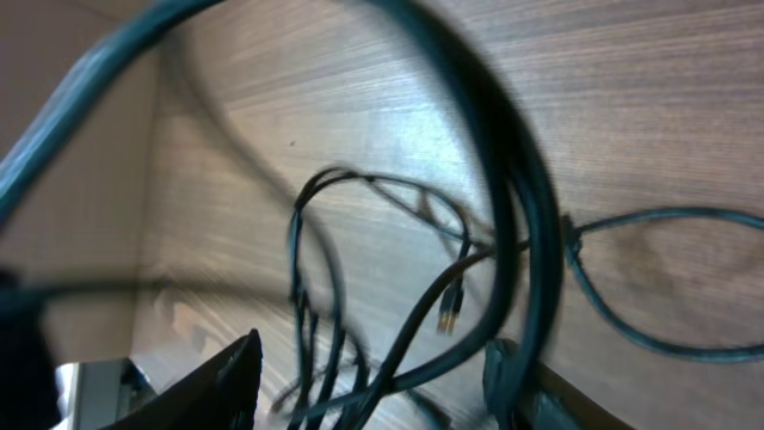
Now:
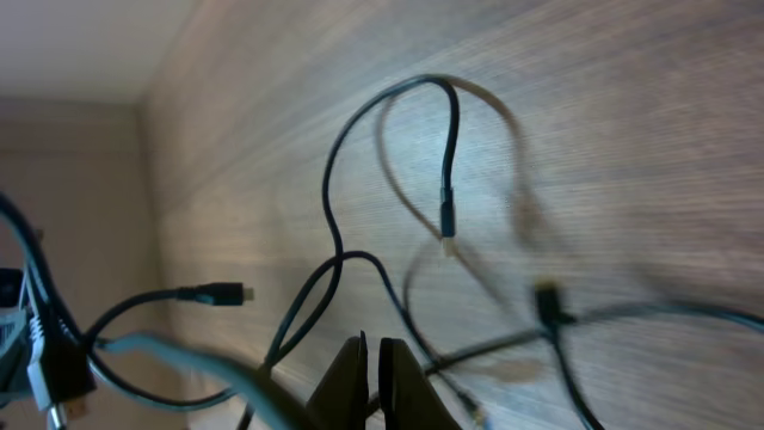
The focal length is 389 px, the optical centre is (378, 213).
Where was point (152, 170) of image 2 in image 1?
[171, 59]
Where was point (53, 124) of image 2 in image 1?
out of view
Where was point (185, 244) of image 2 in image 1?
[198, 155]
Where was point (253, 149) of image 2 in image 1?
[355, 65]
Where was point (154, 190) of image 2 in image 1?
[168, 83]
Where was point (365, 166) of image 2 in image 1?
[556, 124]
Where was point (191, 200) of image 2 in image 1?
[225, 105]
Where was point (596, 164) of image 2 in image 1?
out of view
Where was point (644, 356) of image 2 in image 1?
out of view
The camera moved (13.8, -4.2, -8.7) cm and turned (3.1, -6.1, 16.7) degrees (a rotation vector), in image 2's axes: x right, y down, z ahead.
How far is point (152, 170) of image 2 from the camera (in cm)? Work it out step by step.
Match in image 1: (171, 59)
Lens distortion: small
With the camera's turn undone = (171, 59) rotated by (-3.1, 6.1, -16.7) degrees = (194, 145)
Disparity in x = 194 - 152 = 42 px
Pixels from centre = 194 - 378 = -184 px
Depth = (focal length × move right - pixels from centre × move ahead) / disparity = (389 × 13.8 - (-184) × (-8.7)) / 42 = (5368.2 - 1600.8) / 42 = 3767.4 / 42 = 89.7 cm
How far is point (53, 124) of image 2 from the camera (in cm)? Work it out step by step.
Match in image 1: out of view, so can't triangulate
Depth by eye ≈ 81.7 cm
